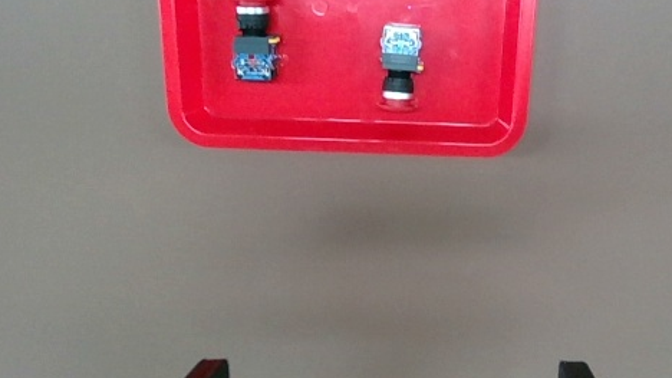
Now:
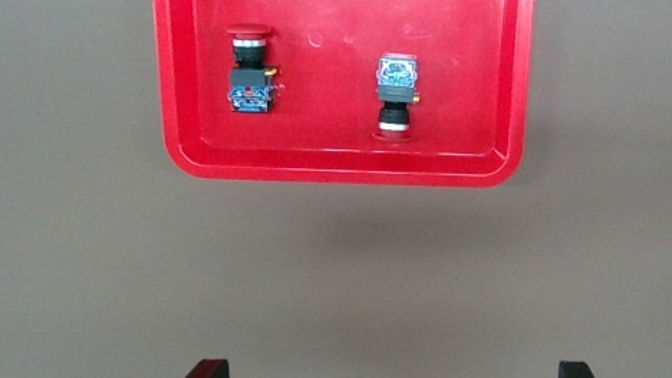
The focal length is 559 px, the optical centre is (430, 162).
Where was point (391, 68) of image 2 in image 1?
[395, 36]
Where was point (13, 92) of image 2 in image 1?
[15, 60]
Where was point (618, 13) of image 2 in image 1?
out of view
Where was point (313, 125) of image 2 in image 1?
[317, 95]
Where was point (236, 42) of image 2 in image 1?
[239, 9]
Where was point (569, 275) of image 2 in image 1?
[571, 246]
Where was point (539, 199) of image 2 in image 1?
[542, 170]
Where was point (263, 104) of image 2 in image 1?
[267, 72]
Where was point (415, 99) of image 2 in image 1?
[419, 68]
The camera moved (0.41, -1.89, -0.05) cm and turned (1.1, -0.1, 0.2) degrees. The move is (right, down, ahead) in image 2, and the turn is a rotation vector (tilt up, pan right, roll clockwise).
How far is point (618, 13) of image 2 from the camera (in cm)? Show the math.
Match in image 1: out of view, so can't triangulate
Depth ≈ 52.0 cm
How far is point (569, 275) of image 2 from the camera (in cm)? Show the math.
Match in image 1: (571, 246)
Lens distortion: small
Without the rotation = (571, 246) rotated by (-1.1, 0.1, -0.2) degrees = (573, 257)
Shift in y = 257 − 275 = -18 px
Pixels from centre = 257 − 162 = 95 px
Depth = (focal length × move down − pixels from centre × move ahead) ÷ shift = (559 × (-1.89) − 95 × (-0.05)) ÷ (-18) = (-1056.51 − (-4.75)) ÷ (-18) = -1051.76 ÷ (-18) = 58.4 cm
